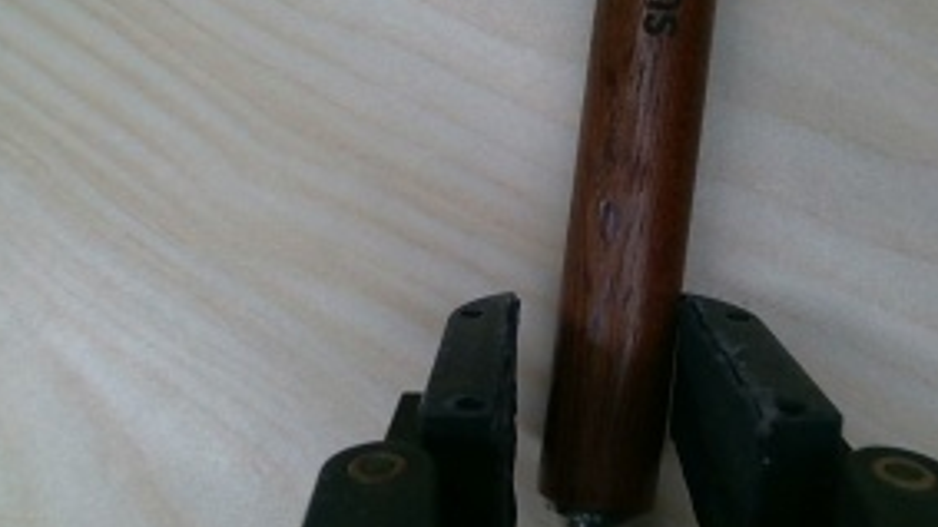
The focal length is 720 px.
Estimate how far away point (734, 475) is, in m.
0.075
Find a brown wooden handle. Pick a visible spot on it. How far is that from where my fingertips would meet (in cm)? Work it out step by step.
Where the fingertips would meet: pixel (583, 340), depth ≈ 11.2 cm
Brown wooden handle: pixel (647, 81), depth ≈ 8.7 cm
Ahead = object depth - fingertip depth = 8.7 - 11.2 = -2.5 cm
Right of the fingertips ≈ 0.6 cm
Down from the fingertips ≈ -3.3 cm
Straight-line distance = √(ahead² + right² + down²) = √((-2.5)² + 0.6² + (-3.3)²) = 4.2 cm
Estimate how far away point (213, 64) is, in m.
0.123
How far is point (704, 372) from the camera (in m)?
0.082
